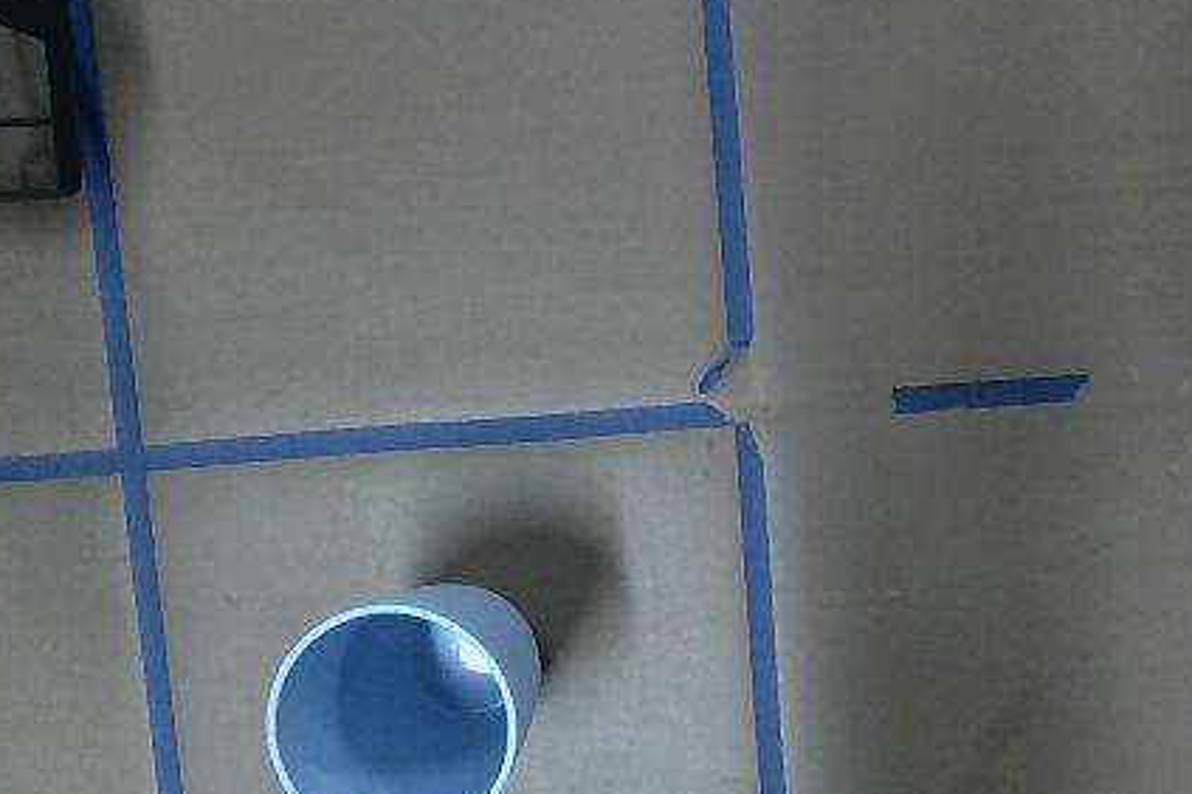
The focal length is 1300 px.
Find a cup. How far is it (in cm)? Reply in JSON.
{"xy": [404, 699], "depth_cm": 50.0}
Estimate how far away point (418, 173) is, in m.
0.491
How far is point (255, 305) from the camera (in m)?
0.498
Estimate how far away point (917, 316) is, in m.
0.491
